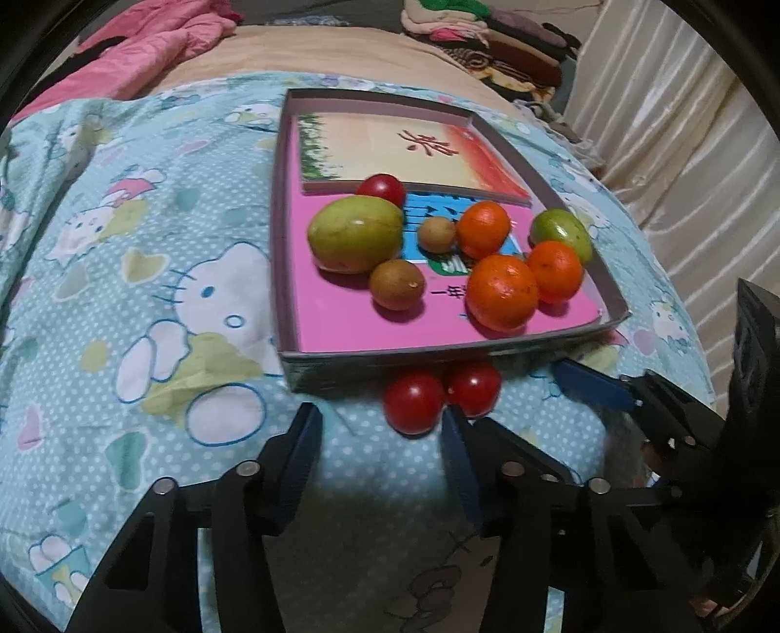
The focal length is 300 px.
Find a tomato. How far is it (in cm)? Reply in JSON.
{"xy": [413, 400], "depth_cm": 12.3}
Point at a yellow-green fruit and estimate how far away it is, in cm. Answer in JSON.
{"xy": [556, 225], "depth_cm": 18.2}
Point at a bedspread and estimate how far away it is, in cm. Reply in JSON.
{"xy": [145, 203], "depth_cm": 14.7}
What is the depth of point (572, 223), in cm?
18.0
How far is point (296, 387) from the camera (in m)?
0.125
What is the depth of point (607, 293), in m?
0.180
